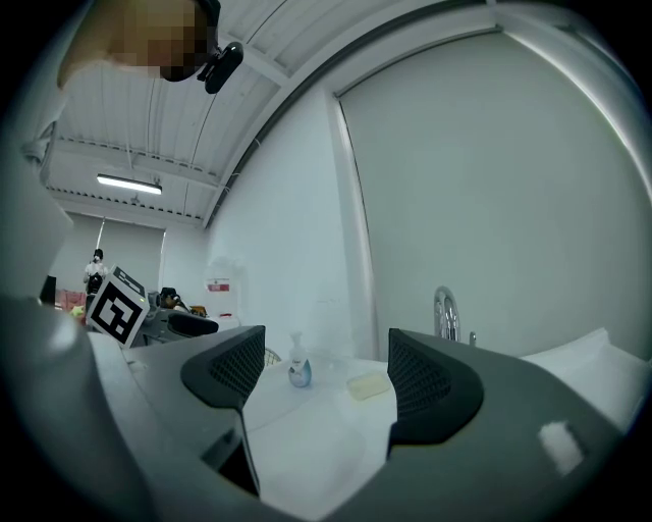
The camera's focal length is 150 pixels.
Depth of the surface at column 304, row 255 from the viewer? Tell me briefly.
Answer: Somewhere near 653 millimetres.
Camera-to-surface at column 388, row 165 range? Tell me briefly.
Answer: Roughly 601 millimetres.
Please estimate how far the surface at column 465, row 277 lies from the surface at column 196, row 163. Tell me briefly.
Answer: Roughly 3007 millimetres in a straight line.
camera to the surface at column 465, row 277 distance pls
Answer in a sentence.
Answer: Its depth is about 383 millimetres.
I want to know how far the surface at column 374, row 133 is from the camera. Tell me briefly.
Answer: Roughly 665 millimetres.
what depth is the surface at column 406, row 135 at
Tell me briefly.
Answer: Around 551 millimetres.
